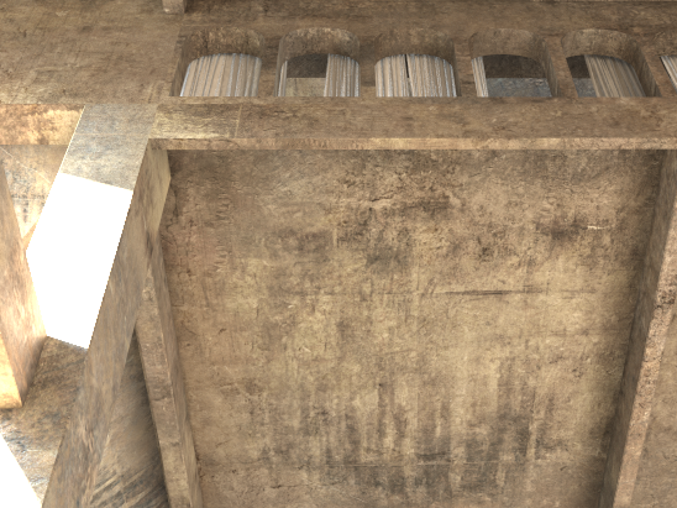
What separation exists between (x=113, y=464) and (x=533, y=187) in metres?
5.15

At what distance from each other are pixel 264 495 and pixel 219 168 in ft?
13.9

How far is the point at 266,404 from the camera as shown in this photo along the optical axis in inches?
447

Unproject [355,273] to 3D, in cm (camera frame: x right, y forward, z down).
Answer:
(16, 1036, 19)

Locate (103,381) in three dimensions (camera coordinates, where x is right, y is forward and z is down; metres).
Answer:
(-1.51, 7.12, 0.83)

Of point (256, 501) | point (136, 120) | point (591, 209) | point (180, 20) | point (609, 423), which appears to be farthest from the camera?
point (256, 501)

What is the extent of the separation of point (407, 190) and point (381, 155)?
17.1 inches

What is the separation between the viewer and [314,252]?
10217 millimetres

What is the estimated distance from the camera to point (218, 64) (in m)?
10.7

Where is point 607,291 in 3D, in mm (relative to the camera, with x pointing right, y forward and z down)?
(2621, 10428, 356)

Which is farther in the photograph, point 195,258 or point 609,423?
point 609,423

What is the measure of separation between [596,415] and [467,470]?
1577 mm

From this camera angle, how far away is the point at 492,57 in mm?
11259

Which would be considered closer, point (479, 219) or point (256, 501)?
point (479, 219)

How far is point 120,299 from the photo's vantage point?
7.68 m

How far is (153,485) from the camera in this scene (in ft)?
39.1

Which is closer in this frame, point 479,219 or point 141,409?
point 479,219

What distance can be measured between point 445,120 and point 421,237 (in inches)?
55.5

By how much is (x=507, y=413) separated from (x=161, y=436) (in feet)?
11.8

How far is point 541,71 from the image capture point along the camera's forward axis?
11291 millimetres

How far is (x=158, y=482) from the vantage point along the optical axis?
472 inches

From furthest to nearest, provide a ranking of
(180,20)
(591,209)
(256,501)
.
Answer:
(256,501) > (180,20) > (591,209)

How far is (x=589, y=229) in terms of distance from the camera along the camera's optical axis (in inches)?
394
